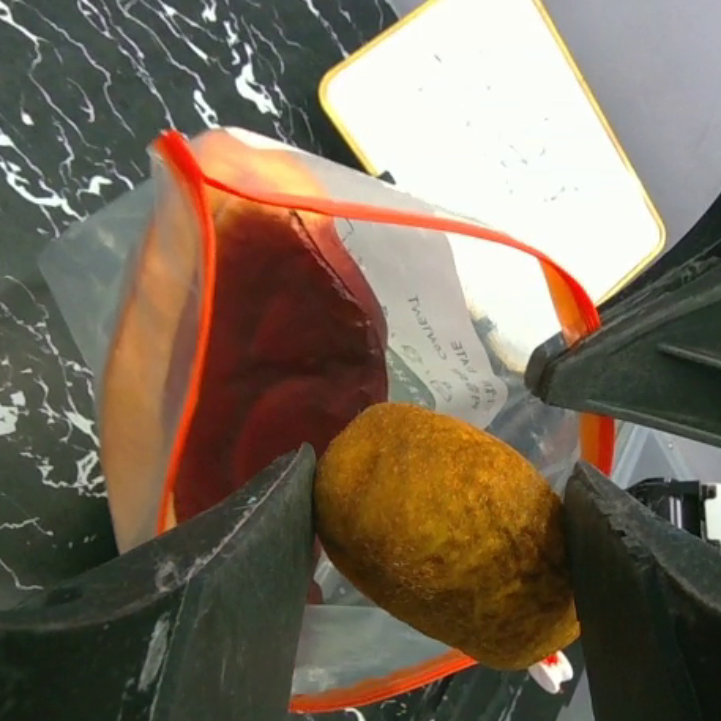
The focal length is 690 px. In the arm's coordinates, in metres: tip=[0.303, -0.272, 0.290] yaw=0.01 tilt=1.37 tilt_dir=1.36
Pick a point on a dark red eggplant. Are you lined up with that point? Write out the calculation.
Dark red eggplant: pixel (281, 347)
Going straight down, the gripper lands at: (439, 471)
Gap right in the image ≈ -0.017 m
Gap up in the image ≈ 0.038 m
Image right, in the arm's axes = (cos(yaw), sin(yaw)) = (cos(0.01), sin(0.01)) = (1.000, 0.010)
Image up, in the arm's axes = (-sin(yaw), cos(yaw)) = (-0.010, 1.000)
Move = gap right × image right + gap up × image up = -0.017 × (1.000, 0.010) + 0.038 × (-0.010, 1.000) = (-0.017, 0.038) m
New position = tip + move = (0.303, -0.272) + (-0.017, 0.038) = (0.286, -0.234) m
Length of the move = √((-0.017)² + 0.038²) = 0.042 m
Lined up (within 0.02 m)? 0.042 ≥ 0.02, so no
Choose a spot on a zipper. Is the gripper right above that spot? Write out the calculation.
Zipper: pixel (392, 213)
Going straight down, the gripper lands at: (439, 471)
Gap right in the image ≈ -0.009 m
Gap up in the image ≈ 0.068 m
Image right, in the arm's axes = (cos(yaw), sin(yaw)) = (cos(0.01), sin(0.01)) = (1.000, 0.010)
Image up, in the arm's axes = (-sin(yaw), cos(yaw)) = (-0.010, 1.000)
Move = gap right × image right + gap up × image up = -0.009 × (1.000, 0.010) + 0.068 × (-0.010, 1.000) = (-0.010, 0.068) m
New position = tip + move = (0.303, -0.272) + (-0.010, 0.068) = (0.293, -0.204) m
Length of the move = √((-0.010)² + 0.068²) = 0.069 m
Lined up (within 0.02 m)? 0.069 ≥ 0.02, so no
